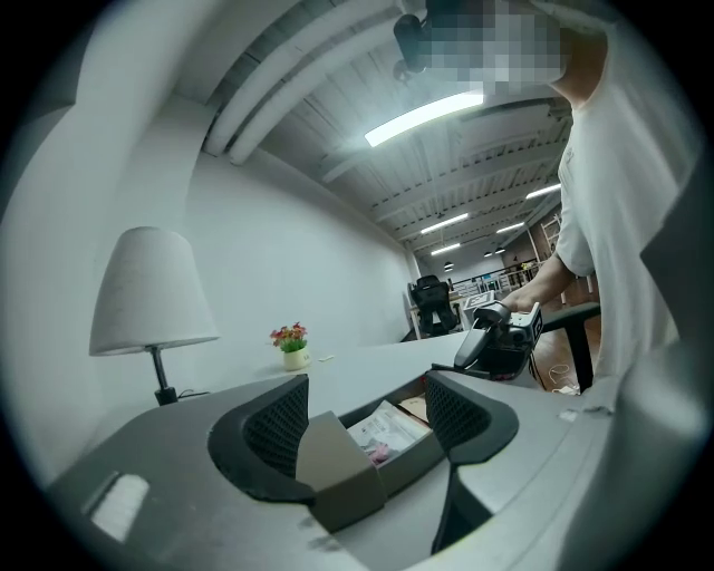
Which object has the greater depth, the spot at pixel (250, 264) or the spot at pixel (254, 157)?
the spot at pixel (254, 157)
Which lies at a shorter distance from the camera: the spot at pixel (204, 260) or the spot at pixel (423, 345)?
the spot at pixel (423, 345)
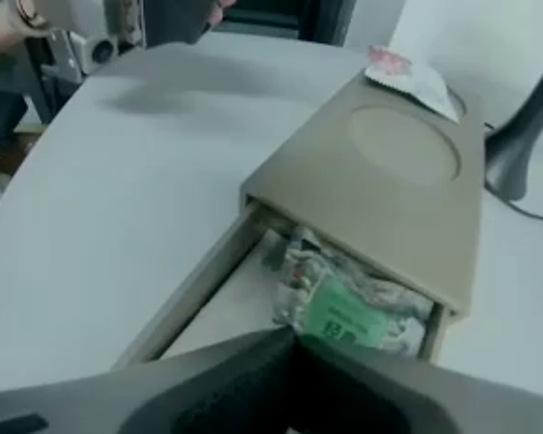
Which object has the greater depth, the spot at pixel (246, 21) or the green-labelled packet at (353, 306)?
the spot at pixel (246, 21)
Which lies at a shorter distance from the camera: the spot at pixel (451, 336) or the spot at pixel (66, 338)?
the spot at pixel (66, 338)
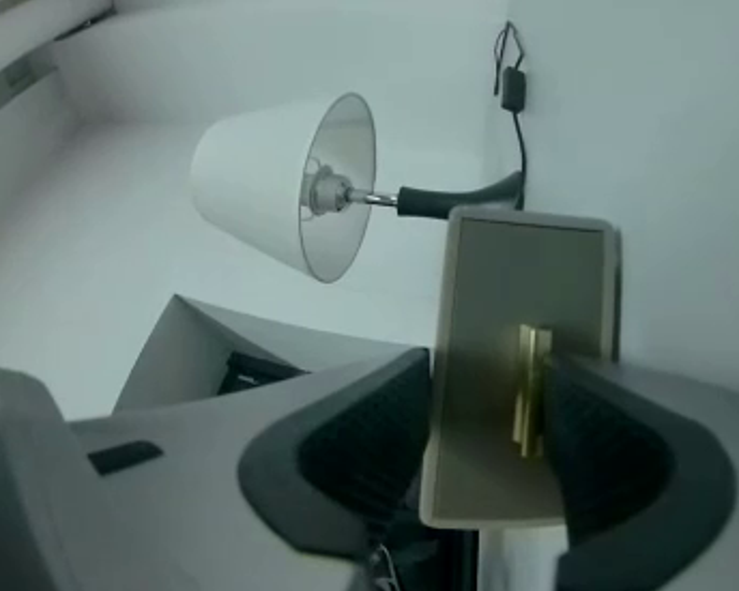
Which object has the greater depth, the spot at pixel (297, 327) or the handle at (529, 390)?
the spot at pixel (297, 327)
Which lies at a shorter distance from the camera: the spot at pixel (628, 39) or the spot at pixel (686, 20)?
the spot at pixel (686, 20)
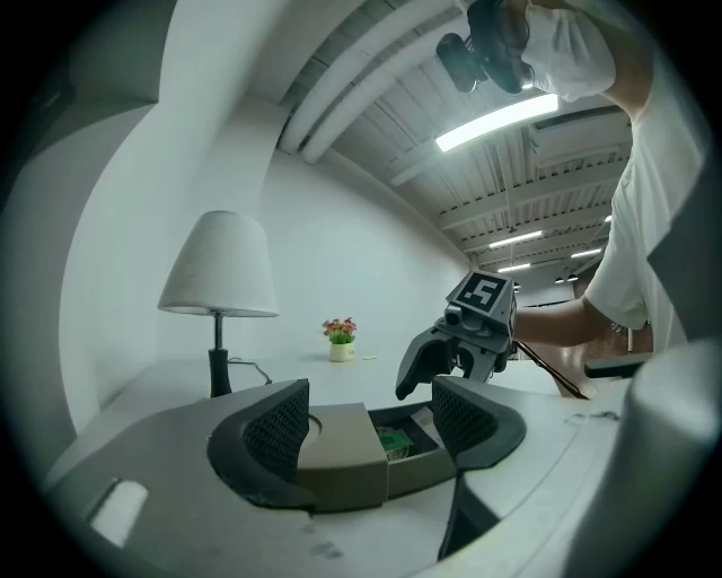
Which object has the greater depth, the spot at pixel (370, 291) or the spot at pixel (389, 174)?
the spot at pixel (389, 174)
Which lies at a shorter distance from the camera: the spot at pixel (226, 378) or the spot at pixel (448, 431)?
the spot at pixel (448, 431)
